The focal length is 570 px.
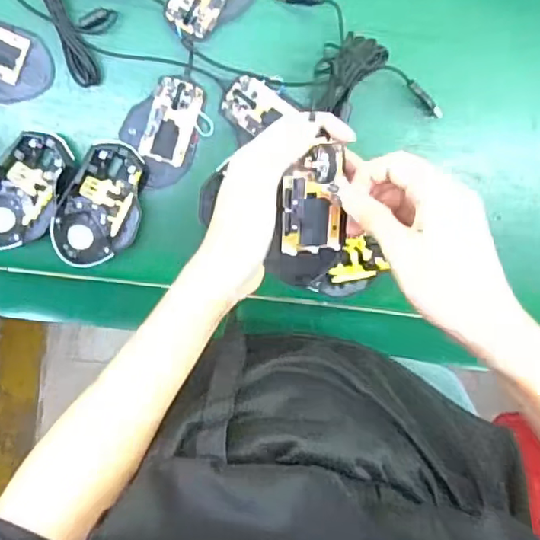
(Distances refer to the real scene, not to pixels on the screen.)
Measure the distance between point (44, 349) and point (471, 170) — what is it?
3.448ft

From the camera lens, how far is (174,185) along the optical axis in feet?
1.823

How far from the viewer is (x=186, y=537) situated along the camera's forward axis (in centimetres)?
30.5

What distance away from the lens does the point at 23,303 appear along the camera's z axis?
1.831 feet

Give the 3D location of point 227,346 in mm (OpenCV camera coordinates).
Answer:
(-34, 59, 445)

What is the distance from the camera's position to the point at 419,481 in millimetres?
388

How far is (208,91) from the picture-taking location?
545 mm

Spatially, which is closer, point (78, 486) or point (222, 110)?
point (78, 486)

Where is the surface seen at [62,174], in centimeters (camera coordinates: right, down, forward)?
(-19.4, -9.0, 51.0)

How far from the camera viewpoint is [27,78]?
1.690 feet

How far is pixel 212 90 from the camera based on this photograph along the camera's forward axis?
1.789 feet

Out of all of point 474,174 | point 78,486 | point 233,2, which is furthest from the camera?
point 474,174

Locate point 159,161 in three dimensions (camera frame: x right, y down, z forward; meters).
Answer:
(-0.109, -0.107, 0.542)

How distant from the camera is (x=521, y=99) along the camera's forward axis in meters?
0.577

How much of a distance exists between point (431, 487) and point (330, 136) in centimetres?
23.9

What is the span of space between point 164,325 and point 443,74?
38.4 centimetres

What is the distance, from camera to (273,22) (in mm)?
535

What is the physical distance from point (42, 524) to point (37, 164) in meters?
0.327

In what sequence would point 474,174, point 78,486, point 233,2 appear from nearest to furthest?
point 78,486 < point 233,2 < point 474,174

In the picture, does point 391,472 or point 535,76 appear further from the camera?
point 535,76

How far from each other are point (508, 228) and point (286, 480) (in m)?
0.394

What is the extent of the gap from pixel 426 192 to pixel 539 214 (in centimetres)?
30.5
